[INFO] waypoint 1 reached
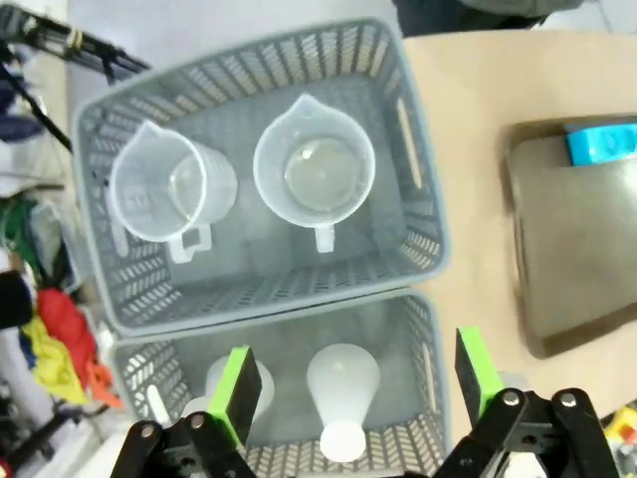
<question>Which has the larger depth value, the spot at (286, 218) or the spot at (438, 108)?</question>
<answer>spot at (438, 108)</answer>
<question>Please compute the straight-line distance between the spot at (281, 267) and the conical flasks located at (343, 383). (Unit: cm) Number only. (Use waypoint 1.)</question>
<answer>14.3</answer>
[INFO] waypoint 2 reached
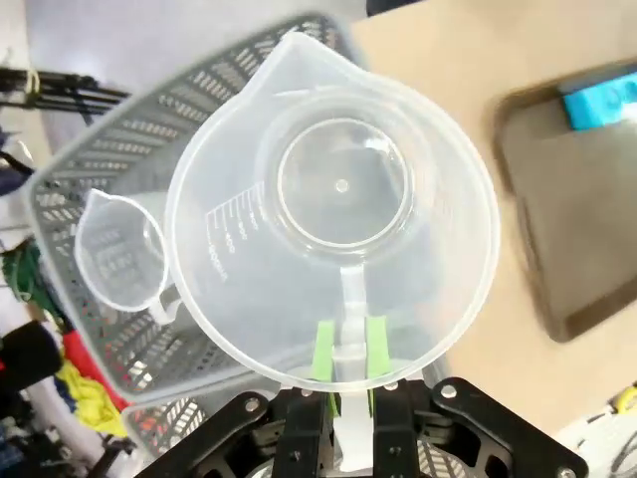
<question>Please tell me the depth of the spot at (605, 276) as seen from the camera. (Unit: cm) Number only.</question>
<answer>35.1</answer>
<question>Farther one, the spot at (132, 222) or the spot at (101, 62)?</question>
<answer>spot at (101, 62)</answer>
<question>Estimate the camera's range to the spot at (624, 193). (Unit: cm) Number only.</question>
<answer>32.6</answer>
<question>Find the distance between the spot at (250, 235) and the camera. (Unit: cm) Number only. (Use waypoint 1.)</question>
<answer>39.6</answer>
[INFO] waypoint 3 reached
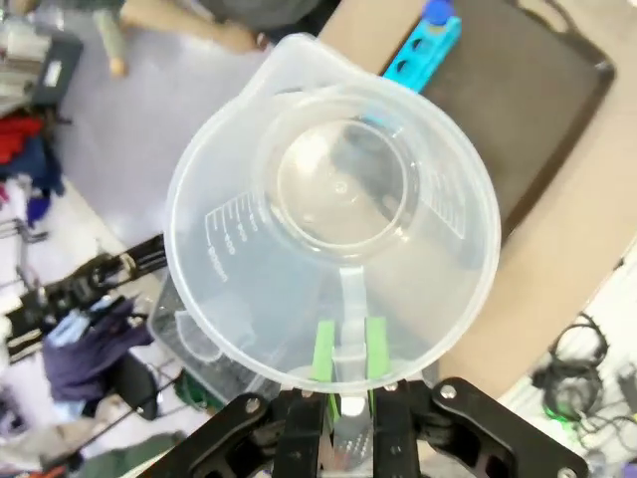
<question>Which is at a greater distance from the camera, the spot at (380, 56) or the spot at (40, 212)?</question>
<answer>spot at (40, 212)</answer>
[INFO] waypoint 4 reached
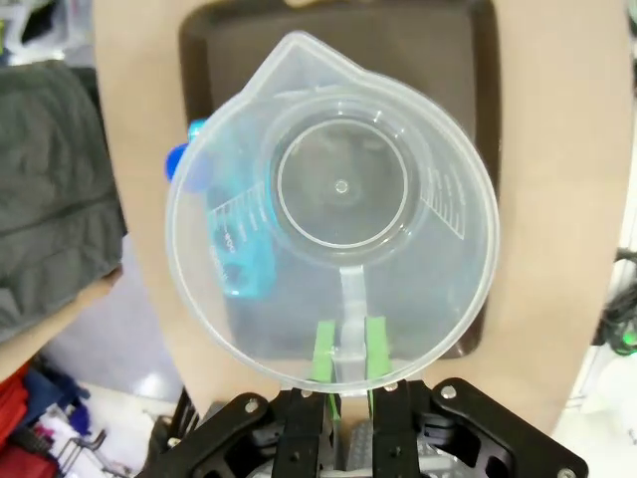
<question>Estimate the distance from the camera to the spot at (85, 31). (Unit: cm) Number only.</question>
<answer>106.0</answer>
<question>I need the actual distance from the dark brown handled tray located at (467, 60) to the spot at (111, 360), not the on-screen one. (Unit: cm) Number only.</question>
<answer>232.9</answer>
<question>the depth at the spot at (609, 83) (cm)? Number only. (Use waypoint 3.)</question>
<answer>35.5</answer>
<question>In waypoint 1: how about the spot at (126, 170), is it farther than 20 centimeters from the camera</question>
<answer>yes</answer>
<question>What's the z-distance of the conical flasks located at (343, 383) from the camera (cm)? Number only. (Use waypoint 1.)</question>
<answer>34.6</answer>
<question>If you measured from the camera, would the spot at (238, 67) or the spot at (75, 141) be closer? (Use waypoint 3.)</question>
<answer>spot at (238, 67)</answer>
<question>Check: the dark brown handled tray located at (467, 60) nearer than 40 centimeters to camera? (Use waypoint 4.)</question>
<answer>yes</answer>
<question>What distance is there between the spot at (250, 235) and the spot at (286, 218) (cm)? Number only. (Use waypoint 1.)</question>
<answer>12.6</answer>
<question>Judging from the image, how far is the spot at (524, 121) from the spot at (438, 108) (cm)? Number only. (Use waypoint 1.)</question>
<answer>11.1</answer>
